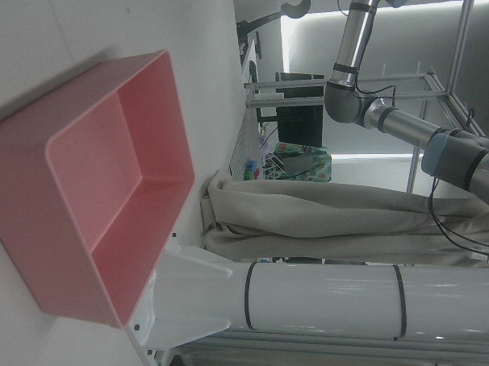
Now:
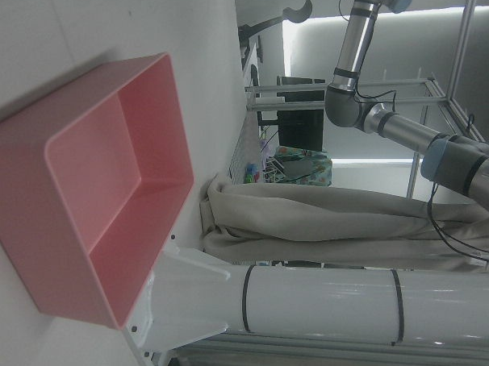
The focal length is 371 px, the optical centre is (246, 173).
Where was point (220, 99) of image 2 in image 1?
[219, 96]
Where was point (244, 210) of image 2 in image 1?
[244, 207]
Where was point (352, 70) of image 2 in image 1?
[351, 65]
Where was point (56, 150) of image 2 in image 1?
[56, 149]
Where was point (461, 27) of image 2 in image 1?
[461, 20]
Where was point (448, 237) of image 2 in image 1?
[449, 232]
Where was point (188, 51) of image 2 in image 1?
[187, 48]
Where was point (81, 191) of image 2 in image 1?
[81, 190]
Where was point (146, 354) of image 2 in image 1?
[149, 352]
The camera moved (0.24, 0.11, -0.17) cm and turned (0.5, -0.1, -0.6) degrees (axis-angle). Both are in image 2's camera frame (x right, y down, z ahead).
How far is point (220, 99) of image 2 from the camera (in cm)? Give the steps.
In image 1: (219, 96)
Lens distortion: small
With the camera's turn undone = (219, 96) rotated by (-0.5, 0.1, 0.6) degrees = (220, 99)
Disparity in x = 220 - 220 = 0 px, too small to triangulate
Depth: about 129.8 cm
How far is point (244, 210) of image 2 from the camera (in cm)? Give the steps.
In image 1: (244, 207)
Lens distortion: small
With the camera's turn undone = (244, 207) rotated by (-0.5, 0.1, 0.6) degrees = (244, 210)
Disparity in x = 244 - 244 = 0 px, too small to triangulate
Depth: about 100.8 cm
